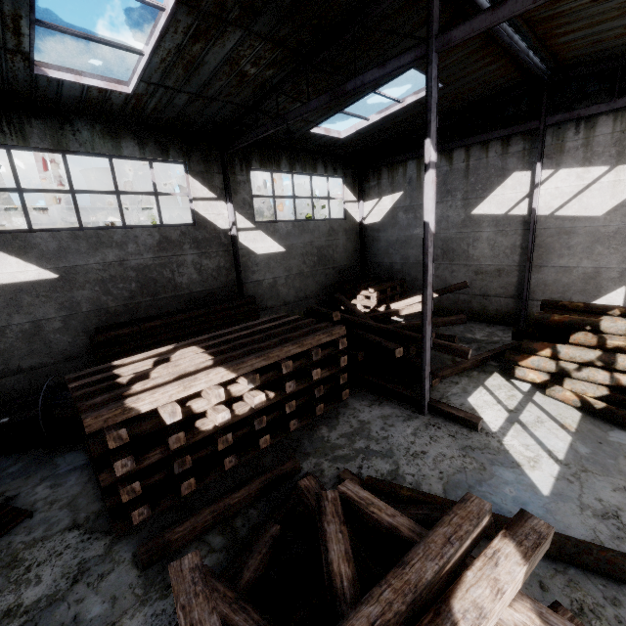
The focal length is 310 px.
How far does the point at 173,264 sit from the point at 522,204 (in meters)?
12.8

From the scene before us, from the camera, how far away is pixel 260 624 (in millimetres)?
2576

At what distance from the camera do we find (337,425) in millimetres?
7129

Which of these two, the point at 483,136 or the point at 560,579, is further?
the point at 483,136

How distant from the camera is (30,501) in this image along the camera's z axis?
561 cm

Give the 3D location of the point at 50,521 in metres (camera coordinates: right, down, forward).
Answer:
(-4.32, 3.43, 5.15)

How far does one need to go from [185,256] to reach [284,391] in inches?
272

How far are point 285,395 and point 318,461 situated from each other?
1467mm

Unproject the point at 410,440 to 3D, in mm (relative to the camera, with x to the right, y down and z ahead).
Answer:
(2013, 2640, 6473)

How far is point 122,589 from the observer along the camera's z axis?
160 inches

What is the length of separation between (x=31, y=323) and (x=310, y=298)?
10.2 m

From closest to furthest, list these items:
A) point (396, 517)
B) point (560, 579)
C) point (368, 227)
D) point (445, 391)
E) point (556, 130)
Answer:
point (396, 517)
point (560, 579)
point (445, 391)
point (556, 130)
point (368, 227)

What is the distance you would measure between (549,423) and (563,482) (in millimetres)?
1821

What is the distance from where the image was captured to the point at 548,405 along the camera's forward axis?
733 cm

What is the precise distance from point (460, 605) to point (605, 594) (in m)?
3.20

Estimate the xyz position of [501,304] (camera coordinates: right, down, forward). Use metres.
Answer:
(7.75, -0.34, 12.88)

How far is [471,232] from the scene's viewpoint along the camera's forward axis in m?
13.1

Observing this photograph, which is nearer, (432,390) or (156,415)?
(156,415)

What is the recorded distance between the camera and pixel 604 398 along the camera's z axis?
7145mm

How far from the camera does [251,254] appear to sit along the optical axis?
1274cm

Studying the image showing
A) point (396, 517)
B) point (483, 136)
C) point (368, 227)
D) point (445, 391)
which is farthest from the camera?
point (368, 227)

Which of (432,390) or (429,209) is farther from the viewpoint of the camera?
(432,390)

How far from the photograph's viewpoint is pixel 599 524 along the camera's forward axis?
4453 mm
